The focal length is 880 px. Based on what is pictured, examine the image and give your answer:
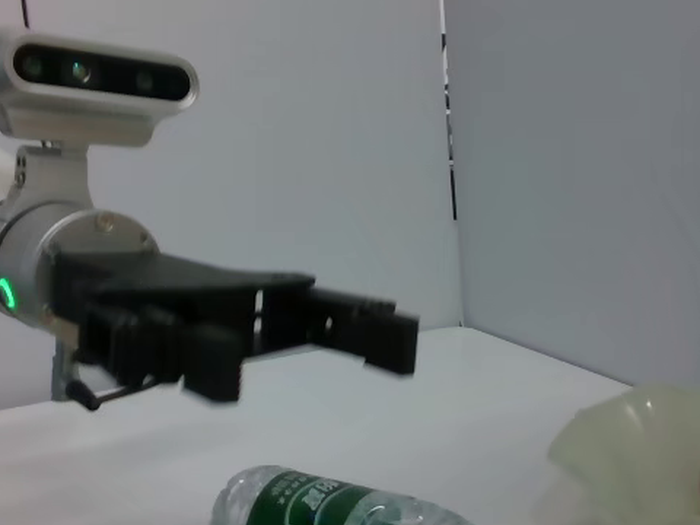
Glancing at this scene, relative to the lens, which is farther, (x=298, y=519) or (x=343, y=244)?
(x=343, y=244)

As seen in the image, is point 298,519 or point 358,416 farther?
point 358,416

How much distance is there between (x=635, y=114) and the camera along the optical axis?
66.5 centimetres

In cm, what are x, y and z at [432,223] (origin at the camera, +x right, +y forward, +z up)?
(8.6, 92.3, 4.1)

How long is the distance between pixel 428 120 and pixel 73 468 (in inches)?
19.10

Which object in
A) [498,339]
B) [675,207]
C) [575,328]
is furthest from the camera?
[498,339]

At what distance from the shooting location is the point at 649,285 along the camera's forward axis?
678 mm

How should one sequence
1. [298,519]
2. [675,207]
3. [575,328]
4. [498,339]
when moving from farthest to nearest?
[498,339], [575,328], [675,207], [298,519]

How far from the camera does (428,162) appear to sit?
35.85 inches

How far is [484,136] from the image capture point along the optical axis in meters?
0.856

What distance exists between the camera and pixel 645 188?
66.7 centimetres

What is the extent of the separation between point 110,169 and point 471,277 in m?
0.377

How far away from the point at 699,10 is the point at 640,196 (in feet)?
0.465

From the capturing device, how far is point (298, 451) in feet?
2.064

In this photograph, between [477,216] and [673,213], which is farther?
[477,216]

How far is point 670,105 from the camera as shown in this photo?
0.630 metres

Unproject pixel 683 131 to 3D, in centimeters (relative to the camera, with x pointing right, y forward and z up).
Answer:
(23.4, 62.4, 9.2)

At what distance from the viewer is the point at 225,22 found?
32.16 inches

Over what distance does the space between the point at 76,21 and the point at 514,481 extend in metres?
0.532

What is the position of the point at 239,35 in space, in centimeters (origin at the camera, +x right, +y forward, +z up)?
(-10.3, 82.4, 21.1)

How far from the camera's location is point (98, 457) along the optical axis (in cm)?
64.8

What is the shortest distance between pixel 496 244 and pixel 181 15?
14.43 inches
